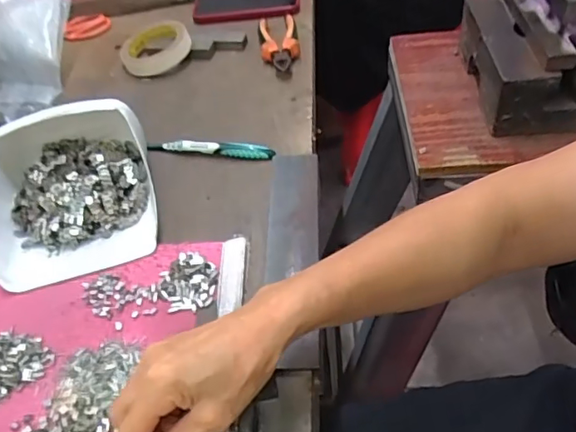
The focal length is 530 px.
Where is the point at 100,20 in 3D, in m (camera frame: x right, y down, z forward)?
(-0.304, -0.318, 0.858)

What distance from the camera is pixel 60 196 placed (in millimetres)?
526

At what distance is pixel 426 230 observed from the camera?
390mm

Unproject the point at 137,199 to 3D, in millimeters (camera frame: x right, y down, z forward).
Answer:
(-152, -17, 542)

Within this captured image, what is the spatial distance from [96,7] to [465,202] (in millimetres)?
749

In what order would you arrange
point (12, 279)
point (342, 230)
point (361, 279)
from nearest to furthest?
point (361, 279) → point (12, 279) → point (342, 230)

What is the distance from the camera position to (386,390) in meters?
0.929

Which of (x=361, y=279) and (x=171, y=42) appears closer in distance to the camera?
(x=361, y=279)

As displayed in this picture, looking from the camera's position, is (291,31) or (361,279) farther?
(291,31)

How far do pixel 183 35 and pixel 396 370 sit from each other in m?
0.642

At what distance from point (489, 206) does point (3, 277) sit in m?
0.420

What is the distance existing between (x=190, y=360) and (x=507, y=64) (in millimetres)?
480

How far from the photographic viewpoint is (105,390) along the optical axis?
0.412 meters

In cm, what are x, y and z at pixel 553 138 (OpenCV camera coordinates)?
(31.3, -9.2, 62.3)

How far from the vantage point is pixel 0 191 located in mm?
543

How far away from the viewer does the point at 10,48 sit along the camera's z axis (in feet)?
2.271

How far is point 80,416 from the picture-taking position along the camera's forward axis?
1.315ft

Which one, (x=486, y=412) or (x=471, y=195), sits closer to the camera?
(x=471, y=195)

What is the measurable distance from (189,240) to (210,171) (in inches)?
4.31

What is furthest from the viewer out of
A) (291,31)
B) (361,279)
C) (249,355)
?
(291,31)

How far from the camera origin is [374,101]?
1297mm

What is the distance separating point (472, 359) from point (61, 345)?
0.945m

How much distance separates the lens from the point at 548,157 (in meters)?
0.389
